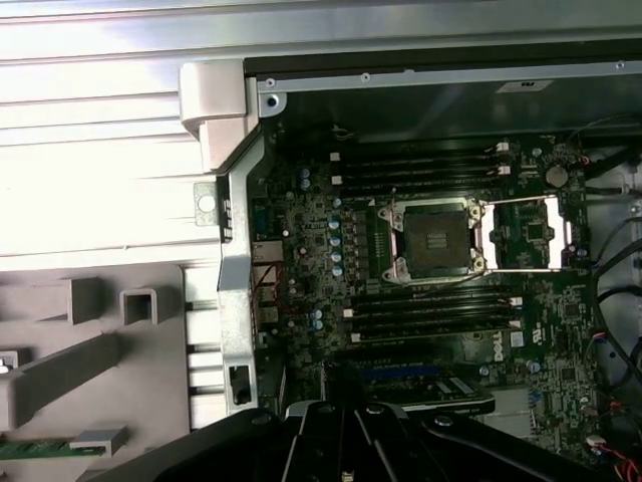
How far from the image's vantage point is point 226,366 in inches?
8.04

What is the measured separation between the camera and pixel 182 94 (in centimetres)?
20.9

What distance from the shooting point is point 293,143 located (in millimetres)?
335

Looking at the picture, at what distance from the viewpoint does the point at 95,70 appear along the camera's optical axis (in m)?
0.37

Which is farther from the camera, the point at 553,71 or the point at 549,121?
the point at 549,121

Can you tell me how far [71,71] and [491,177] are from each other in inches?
15.73

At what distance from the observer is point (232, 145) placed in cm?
20.7

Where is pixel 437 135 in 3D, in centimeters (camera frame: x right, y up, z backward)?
(10.5, 10.0, -34.9)

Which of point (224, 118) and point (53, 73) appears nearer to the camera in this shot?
point (224, 118)

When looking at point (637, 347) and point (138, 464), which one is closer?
point (138, 464)

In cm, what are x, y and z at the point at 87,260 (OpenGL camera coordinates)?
(-21.6, -1.1, -36.8)

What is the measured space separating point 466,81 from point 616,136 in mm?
260

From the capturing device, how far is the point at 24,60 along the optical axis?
14.54 inches

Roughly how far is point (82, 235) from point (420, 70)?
1.076 ft

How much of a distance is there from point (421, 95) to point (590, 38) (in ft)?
0.86

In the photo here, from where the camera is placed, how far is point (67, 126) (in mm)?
368

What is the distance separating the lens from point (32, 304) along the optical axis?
361 millimetres

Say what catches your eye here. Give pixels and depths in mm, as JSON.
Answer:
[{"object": "socket", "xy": [436, 239], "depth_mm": 356}]
